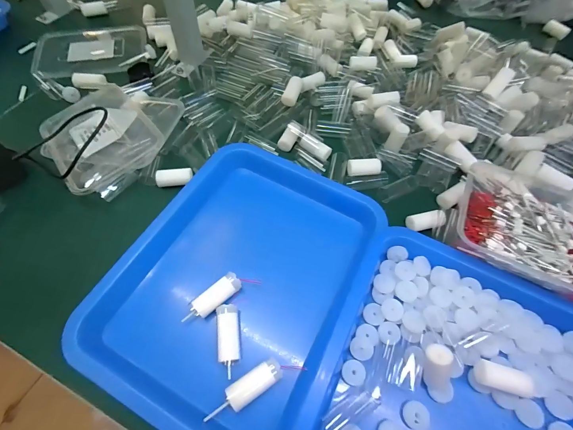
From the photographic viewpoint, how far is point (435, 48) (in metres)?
0.511

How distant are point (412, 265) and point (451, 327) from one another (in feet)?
0.218

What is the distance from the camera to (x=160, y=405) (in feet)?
0.802

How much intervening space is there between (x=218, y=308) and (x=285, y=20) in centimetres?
47.5

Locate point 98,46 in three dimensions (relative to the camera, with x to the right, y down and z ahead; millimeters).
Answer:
(-324, -290, 503)

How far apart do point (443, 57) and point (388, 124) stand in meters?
0.213

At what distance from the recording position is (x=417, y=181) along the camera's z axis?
1.254ft

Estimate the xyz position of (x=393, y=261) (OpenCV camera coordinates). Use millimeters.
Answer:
(116, 50, 317)

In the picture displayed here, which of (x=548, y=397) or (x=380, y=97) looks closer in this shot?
(x=548, y=397)

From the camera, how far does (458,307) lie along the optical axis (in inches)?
11.56

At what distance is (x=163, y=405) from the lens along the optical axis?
24.5 cm

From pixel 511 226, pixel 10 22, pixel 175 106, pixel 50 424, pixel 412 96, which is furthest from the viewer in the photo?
pixel 50 424

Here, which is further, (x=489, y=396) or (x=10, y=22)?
(x=10, y=22)

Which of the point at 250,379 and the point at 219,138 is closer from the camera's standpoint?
the point at 250,379

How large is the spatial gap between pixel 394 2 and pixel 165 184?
59.3 centimetres

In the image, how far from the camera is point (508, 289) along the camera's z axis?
0.976 ft

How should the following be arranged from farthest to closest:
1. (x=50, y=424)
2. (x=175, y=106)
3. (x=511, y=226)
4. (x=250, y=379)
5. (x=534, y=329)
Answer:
(x=50, y=424) > (x=175, y=106) > (x=511, y=226) > (x=534, y=329) > (x=250, y=379)

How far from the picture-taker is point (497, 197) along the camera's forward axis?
329mm

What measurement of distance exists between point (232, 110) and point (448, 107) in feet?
1.016

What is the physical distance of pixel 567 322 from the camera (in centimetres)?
28.9

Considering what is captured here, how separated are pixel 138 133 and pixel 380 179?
31.4 centimetres

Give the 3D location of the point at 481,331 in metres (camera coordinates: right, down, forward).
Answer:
(0.188, 0.113, 0.283)

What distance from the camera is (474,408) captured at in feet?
0.866
